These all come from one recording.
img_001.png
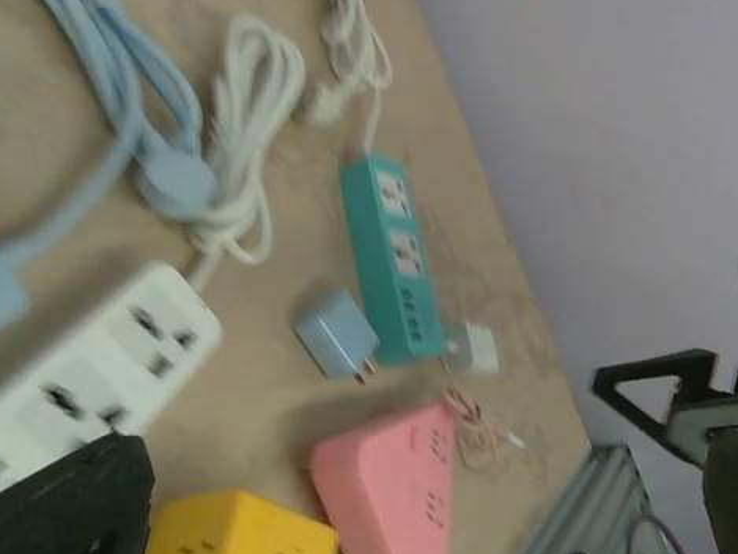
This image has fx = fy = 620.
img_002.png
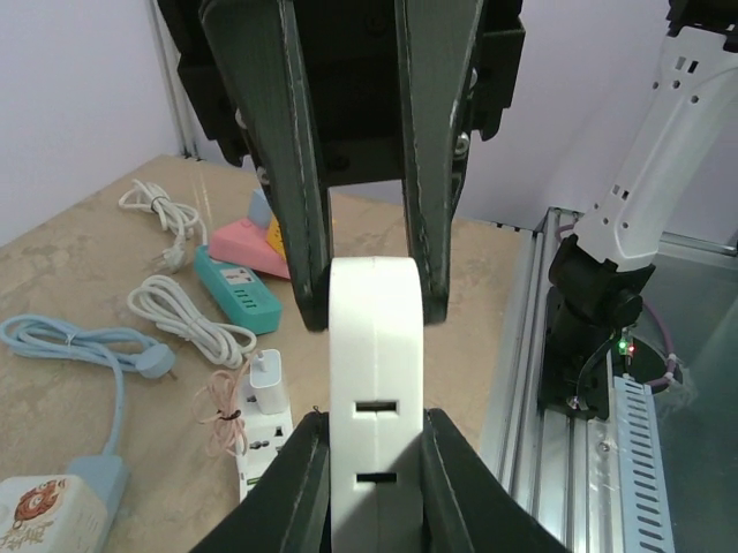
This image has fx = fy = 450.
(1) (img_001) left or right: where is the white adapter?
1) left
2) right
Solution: 1)
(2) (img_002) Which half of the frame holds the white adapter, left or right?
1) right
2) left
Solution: 2)
